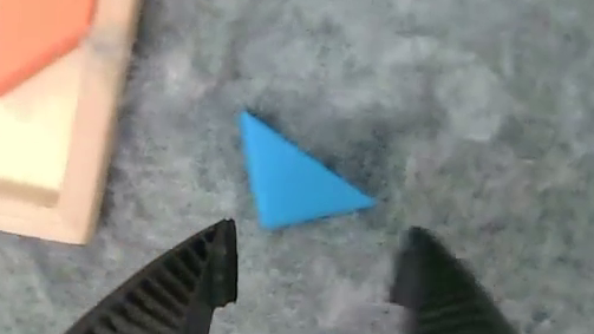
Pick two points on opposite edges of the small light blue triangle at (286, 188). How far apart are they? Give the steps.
Actual size ≈ 2.4 cm
Edge pixels: (261, 224), (310, 155)
Size in pixels = √((310 − 261)² + (224 − 155)²) = 85 px
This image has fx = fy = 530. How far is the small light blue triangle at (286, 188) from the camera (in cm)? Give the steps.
Distance from the camera = focal length × actual size / size in pixels = 530 × 2.4 / 85 = 15.0 cm
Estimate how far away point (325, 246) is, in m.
0.164
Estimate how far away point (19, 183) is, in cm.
15.4
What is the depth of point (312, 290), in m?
0.165
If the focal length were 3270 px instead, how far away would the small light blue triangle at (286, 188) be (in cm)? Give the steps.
Distance from the camera = focal length × actual size / size in pixels = 3270 × 2.4 / 85 = 92.3 cm
